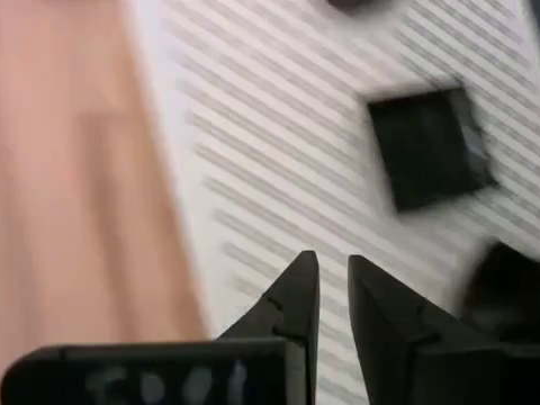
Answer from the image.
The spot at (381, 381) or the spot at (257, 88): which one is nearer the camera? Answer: the spot at (381, 381)
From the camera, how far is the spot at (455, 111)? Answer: 19.2 centimetres
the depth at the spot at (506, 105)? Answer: 20.0 centimetres
